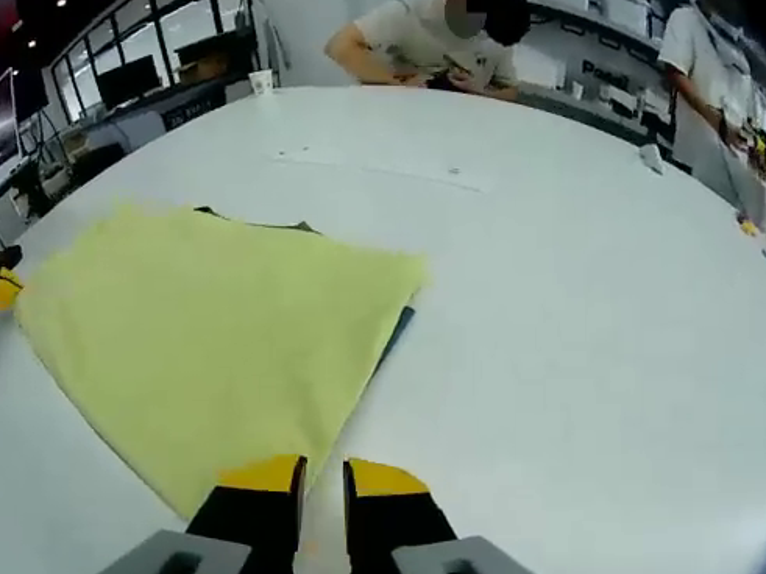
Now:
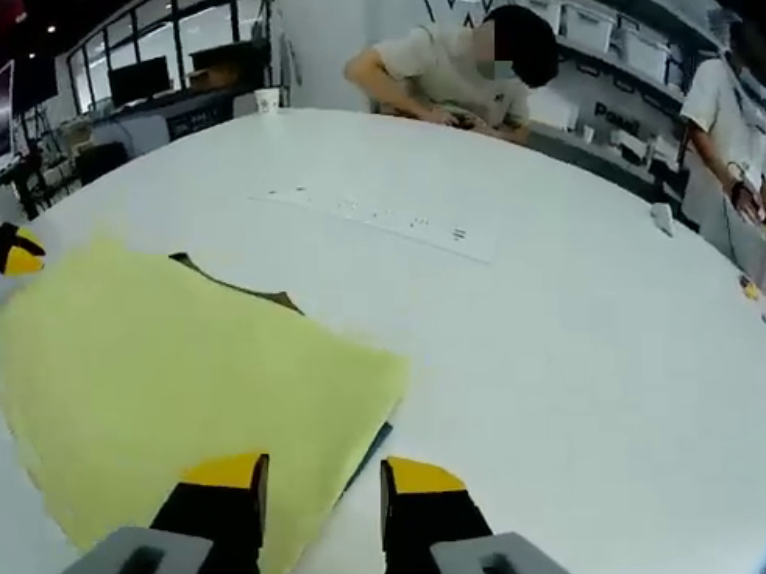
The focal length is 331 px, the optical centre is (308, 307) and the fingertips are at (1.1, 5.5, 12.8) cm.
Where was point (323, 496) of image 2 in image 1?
[352, 388]
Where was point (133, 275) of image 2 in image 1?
[160, 232]
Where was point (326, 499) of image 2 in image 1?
[355, 390]
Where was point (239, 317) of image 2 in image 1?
[265, 246]
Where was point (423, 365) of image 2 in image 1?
[434, 265]
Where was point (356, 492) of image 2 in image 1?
[383, 378]
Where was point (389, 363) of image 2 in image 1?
[406, 259]
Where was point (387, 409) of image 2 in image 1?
[406, 295]
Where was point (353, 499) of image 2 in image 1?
[380, 387]
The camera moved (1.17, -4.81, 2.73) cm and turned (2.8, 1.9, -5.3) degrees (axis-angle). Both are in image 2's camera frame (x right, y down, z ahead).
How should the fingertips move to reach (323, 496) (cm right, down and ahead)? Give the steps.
Match in image 1: (352, 388)
Lens distortion: too large to triangulate
Depth: about 14.1 cm
Right of the camera: about 0.7 cm
Down from the camera: about 9.1 cm
From the fingertips = (right, down, depth) - fingertips = (0.7, 9.1, 14.1) - (1.1, 5.5, 12.8) = (-0.4, 3.6, 1.3) cm
Is that point where the fingertips would close? no
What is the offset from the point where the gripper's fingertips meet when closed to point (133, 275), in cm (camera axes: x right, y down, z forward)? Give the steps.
Match in image 1: (160, 232)
Lens distortion: too large to triangulate
Depth: about 28.6 cm
Right of the camera: about -16.9 cm
Down from the camera: about -3.2 cm
From the fingertips = (right, down, depth) - fingertips = (-16.9, -3.2, 28.6) - (1.1, 5.5, 12.8) = (-18.0, -8.7, 15.8) cm
Is that point where the fingertips would close? no
